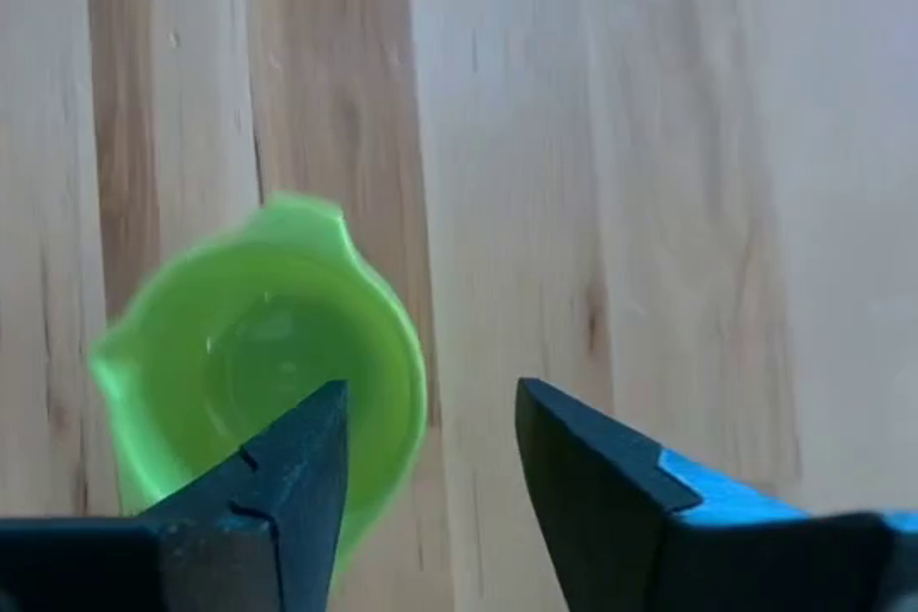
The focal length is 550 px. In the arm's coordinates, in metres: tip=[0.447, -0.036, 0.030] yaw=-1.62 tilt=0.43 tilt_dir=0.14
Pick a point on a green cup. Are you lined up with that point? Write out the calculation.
Green cup: pixel (266, 317)
Going straight down, the gripper lands at: (439, 388)
Error right in the image ≈ -0.043 m
Error up in the image ≈ 0.018 m
Image right, in the arm's axes = (cos(yaw), sin(yaw)) = (cos(-1.62), sin(-1.62)) = (-0.049, -0.999)
Image up, in the arm's axes = (-sin(yaw), cos(yaw)) = (0.999, -0.049)
Move = error right × image right + error up × image up = -0.043 × (-0.049, -0.999) + 0.018 × (0.999, -0.049) = (0.020, 0.042) m
New position = tip + move = (0.447, -0.036) + (0.020, 0.042) = (0.467, 0.006) m
Length of the move = √(0.020² + 0.042²) = 0.047 m
Lined up (within 0.02 m)? 0.047 ≥ 0.02, so no
